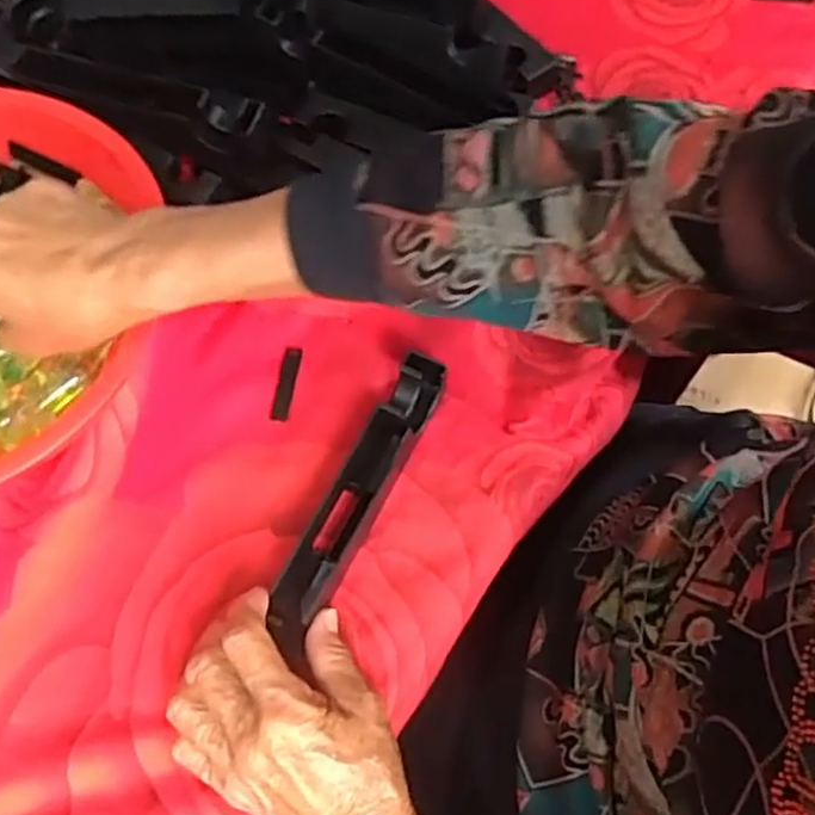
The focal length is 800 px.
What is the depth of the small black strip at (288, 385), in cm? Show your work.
Opposite edges: (294, 347), (277, 422)
Real span ≈ 4.4 cm
Span in the image = √((294 − 277)² + (422 − 347)²) = 77 px
Depth = focal length × real span ÷ span in the image = 800 × 4.4 ÷ 77 = 45.7 cm
